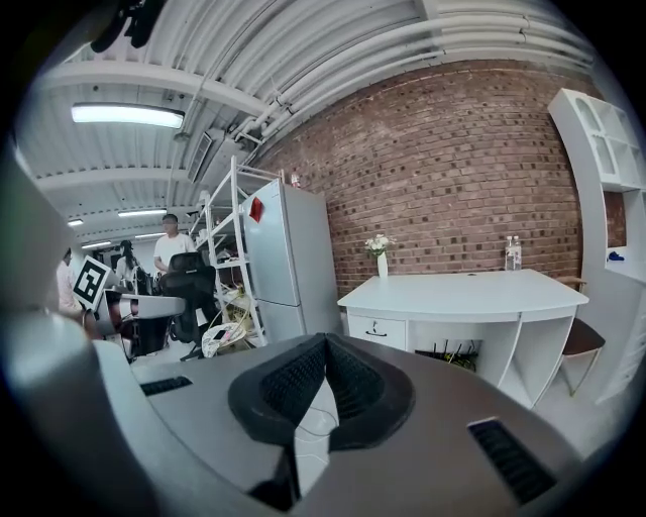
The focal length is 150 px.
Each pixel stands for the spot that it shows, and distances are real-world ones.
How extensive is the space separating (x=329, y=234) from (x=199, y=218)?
2241mm

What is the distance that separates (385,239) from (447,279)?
50.6 cm

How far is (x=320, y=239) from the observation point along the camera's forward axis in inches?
49.26

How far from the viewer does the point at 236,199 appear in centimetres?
116.7

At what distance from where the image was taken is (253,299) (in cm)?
125.2

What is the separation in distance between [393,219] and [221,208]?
2.254m

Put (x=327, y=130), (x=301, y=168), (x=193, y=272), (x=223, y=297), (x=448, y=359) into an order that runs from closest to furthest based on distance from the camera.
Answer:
(x=448, y=359) < (x=193, y=272) < (x=327, y=130) < (x=301, y=168) < (x=223, y=297)

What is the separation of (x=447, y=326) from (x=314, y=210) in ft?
4.335

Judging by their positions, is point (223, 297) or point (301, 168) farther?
point (223, 297)

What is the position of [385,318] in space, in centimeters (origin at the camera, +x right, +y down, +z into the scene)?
(28.8, 30.0, 69.8)

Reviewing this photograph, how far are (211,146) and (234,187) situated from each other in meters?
1.184

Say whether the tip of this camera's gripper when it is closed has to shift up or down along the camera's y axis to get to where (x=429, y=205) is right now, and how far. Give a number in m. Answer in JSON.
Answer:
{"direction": "up", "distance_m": 0.429}

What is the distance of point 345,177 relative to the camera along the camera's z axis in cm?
128.1

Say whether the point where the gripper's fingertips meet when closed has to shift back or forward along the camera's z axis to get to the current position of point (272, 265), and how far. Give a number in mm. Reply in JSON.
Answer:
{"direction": "forward", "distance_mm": 928}

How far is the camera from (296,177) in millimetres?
1149

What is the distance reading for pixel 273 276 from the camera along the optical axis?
1.050 metres

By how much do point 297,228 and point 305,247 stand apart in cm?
15.0

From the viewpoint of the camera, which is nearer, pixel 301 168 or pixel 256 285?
pixel 256 285

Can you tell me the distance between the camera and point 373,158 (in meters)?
1.111

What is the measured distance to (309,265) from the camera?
3.637 feet

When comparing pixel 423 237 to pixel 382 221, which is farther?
pixel 382 221

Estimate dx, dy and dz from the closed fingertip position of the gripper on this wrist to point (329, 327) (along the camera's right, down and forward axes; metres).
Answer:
(0.034, 0.558, 1.159)

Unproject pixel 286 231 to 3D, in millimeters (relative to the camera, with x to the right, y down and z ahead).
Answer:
(-254, -164, 938)

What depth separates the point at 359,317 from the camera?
781mm

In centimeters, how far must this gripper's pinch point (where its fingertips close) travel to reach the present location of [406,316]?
68.8

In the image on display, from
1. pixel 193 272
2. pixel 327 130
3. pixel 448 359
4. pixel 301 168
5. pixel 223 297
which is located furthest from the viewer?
pixel 223 297

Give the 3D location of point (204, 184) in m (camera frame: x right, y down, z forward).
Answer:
(-2.273, -1.368, 2.241)
